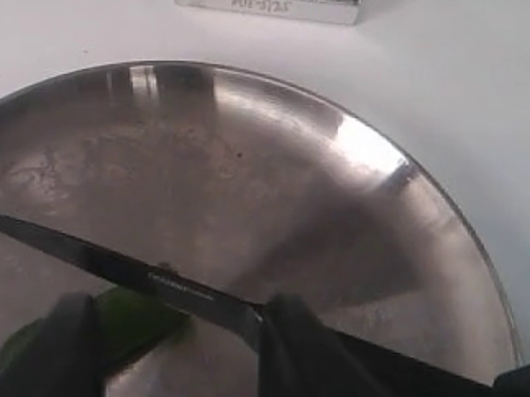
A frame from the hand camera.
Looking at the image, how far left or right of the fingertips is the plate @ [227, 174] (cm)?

2.3 to the right

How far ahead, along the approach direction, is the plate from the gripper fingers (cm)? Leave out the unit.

23.5

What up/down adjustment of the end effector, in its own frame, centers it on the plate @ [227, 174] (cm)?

7.2 down

